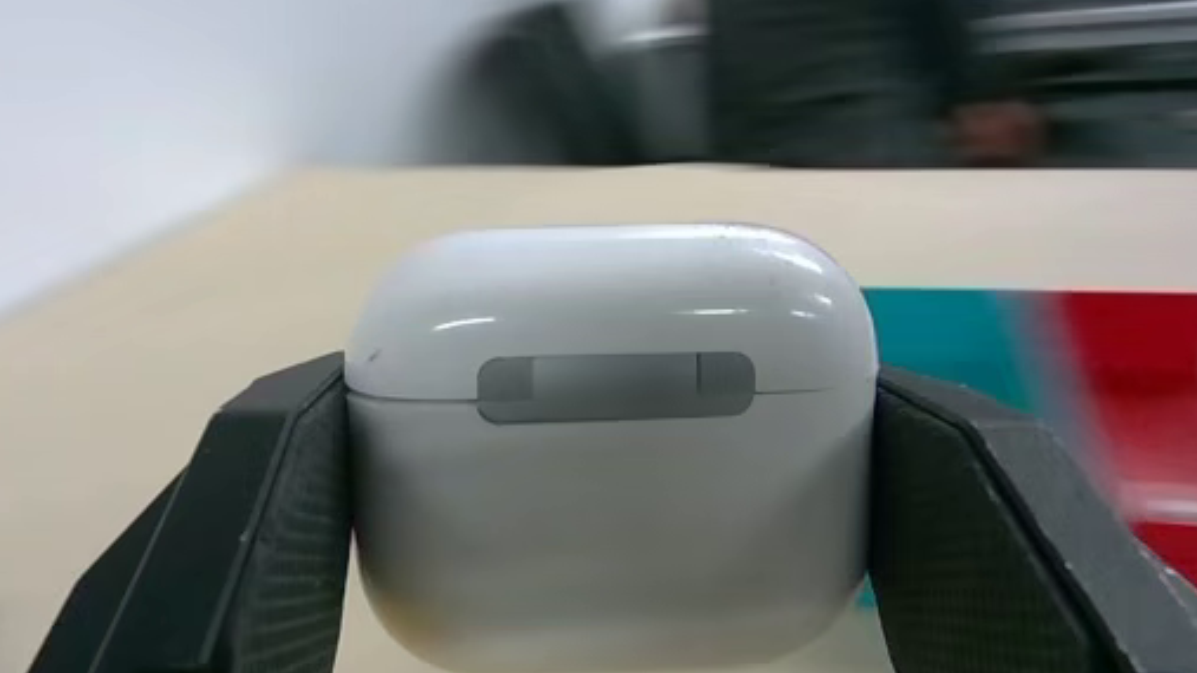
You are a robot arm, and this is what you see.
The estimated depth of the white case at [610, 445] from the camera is 8.6 cm.
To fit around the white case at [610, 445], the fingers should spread 4.9 cm.
